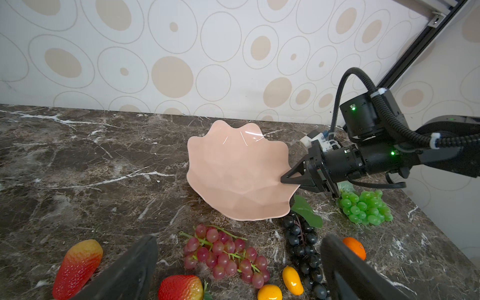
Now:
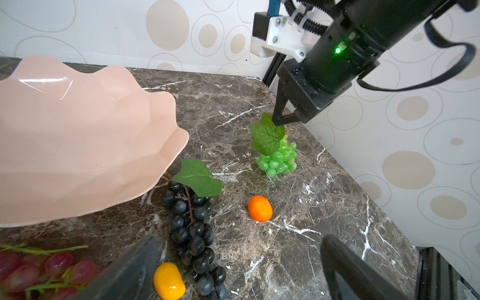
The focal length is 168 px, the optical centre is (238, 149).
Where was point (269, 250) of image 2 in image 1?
hidden
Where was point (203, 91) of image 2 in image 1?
[295, 138]
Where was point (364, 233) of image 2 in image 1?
out of view
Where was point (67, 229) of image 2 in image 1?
[232, 225]
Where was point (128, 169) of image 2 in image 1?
[258, 195]
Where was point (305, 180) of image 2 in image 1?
[395, 235]
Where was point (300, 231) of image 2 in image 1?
[392, 283]
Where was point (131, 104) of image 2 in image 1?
[257, 149]
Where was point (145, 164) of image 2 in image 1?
[270, 193]
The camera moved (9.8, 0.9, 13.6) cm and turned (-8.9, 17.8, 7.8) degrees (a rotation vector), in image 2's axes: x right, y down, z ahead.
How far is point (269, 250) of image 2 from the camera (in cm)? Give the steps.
Same point in image 1: hidden, so can't triangulate
Depth by eye ≈ 27.2 cm
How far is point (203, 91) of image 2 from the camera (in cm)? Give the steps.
Same point in image 1: (295, 138)
Lens distortion: small
With the camera's turn undone = (295, 138) rotated by (8.9, -17.8, -7.8) degrees = (238, 108)
Disparity in x = 238 − 203 = 35 px
Pixels from centre = 238 − 238 = 0 px
Depth = (focal length × move right − pixels from centre × move ahead) ÷ disparity = (168 × 9.8 − 0 × 13.6) ÷ 35 = (1646.4 − 0) ÷ 35 = 1646.4 ÷ 35 = 47.0 cm
